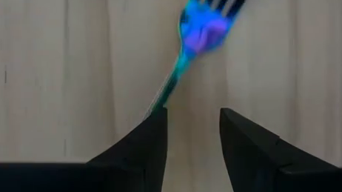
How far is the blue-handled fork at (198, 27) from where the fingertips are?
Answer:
approx 4.5 cm
